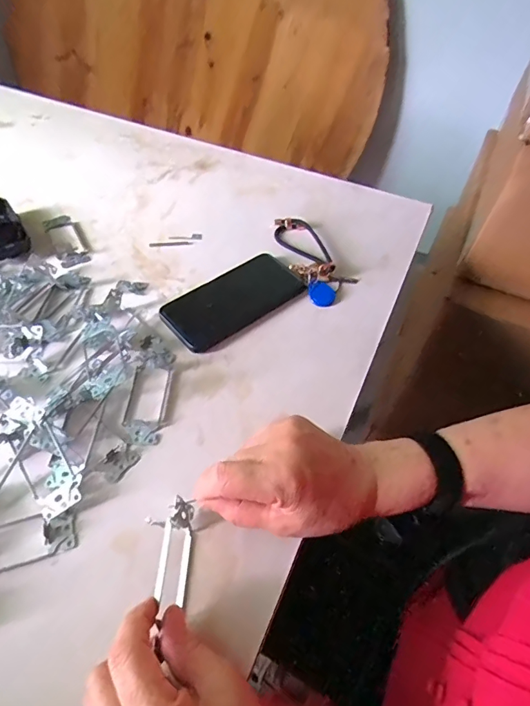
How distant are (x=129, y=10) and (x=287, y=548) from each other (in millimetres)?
1383

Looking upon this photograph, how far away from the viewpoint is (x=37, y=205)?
61.7cm

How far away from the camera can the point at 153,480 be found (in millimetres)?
394

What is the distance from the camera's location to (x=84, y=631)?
1.065 feet

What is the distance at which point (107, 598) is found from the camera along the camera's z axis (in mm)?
338

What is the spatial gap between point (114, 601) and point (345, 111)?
1365 mm

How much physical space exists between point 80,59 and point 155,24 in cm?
27.9

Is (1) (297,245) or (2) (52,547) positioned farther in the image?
(1) (297,245)

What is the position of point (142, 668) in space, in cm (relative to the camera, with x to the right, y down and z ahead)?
(-7.0, 18.0, 25.2)

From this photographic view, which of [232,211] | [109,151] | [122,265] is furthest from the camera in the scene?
[109,151]

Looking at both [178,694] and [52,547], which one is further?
[52,547]

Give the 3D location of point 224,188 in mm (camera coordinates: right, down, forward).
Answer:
(-61, -246, 662)

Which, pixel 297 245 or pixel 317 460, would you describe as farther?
pixel 297 245

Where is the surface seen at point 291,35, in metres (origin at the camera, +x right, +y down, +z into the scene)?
(0.069, -0.841, 1.173)

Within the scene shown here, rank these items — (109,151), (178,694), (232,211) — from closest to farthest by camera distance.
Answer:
(178,694)
(232,211)
(109,151)

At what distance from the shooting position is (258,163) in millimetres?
707

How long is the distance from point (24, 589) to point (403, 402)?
673 millimetres

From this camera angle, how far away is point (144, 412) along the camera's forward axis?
1.405 feet

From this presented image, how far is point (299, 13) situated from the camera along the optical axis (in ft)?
3.72

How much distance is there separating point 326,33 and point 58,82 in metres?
0.81

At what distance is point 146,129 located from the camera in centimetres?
76.4

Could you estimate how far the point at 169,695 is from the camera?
24.7cm

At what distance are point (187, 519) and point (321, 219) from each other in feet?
1.45
